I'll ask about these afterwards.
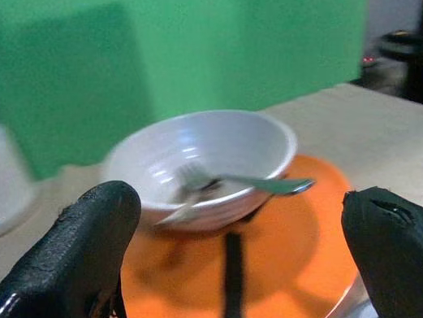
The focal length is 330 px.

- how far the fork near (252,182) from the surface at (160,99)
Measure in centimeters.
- 24.4 cm
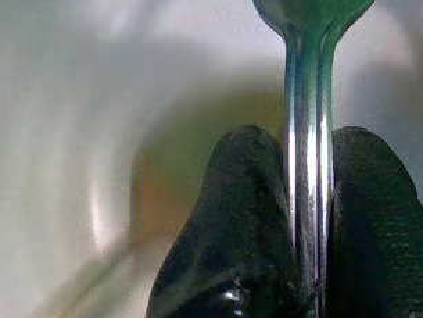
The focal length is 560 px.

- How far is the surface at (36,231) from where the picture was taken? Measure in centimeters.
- 14.6 cm
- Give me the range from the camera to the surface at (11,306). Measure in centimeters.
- 13.8 cm
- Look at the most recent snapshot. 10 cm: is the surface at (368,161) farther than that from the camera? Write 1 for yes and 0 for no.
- 0
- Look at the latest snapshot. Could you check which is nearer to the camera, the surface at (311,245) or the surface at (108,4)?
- the surface at (311,245)
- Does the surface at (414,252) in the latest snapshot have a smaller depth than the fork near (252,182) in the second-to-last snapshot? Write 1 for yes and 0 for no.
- 1
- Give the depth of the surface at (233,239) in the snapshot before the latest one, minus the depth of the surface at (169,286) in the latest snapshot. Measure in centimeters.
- 18.9 cm
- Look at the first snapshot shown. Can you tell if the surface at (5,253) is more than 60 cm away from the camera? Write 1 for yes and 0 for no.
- 0
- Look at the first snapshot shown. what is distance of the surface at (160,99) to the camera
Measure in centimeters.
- 42.8 cm
